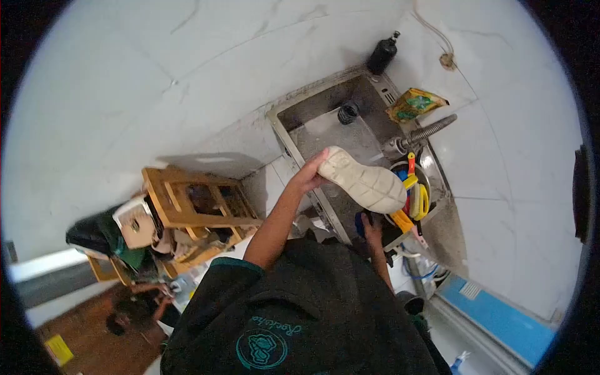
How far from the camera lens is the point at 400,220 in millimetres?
472

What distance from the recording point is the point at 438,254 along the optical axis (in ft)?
2.721

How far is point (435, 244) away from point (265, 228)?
3.020 feet

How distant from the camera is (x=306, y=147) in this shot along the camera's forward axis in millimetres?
760

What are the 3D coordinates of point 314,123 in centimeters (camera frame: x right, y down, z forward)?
(7.9, -28.9, 75.3)

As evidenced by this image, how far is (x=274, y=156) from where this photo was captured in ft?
4.036

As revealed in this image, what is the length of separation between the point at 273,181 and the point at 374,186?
3.186ft

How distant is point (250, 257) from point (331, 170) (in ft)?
0.913

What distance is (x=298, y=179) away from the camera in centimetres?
48.5

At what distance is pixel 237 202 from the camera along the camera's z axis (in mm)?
1190

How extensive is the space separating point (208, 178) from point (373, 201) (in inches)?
26.83

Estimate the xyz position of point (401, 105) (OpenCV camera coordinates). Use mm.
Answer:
(311, -259, 458)

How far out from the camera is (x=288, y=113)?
65.2 centimetres

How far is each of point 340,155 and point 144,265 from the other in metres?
0.771

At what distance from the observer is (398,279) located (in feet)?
4.265

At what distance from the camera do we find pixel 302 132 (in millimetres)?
755

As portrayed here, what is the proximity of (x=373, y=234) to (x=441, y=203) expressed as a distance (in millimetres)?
390

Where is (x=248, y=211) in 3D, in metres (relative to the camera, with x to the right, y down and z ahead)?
(-0.315, 0.119, 1.257)
